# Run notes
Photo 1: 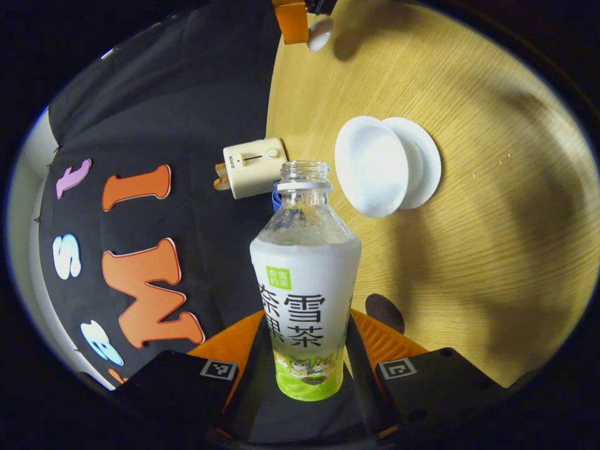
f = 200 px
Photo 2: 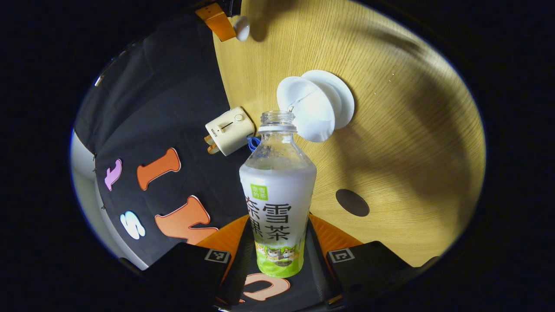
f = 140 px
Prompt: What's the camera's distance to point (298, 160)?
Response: The distance between the lens and point (298, 160) is 10.0 centimetres.

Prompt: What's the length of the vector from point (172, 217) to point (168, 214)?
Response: Point (172, 217) and point (168, 214) are 2.9 centimetres apart.

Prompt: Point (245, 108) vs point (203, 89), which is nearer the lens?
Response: Between point (203, 89) and point (245, 108), the nearer to the camera turns out to be point (245, 108).

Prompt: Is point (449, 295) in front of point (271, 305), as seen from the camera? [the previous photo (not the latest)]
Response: No

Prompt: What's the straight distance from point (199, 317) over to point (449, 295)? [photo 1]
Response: distance from point (199, 317) to point (449, 295) is roughly 61.7 centimetres

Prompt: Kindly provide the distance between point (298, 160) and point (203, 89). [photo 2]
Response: The distance from point (298, 160) to point (203, 89) is 95.8 centimetres.

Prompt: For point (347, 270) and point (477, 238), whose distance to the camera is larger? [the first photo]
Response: Of point (347, 270) and point (477, 238), the one farther from the camera is point (477, 238).

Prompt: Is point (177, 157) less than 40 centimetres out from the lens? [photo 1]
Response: No

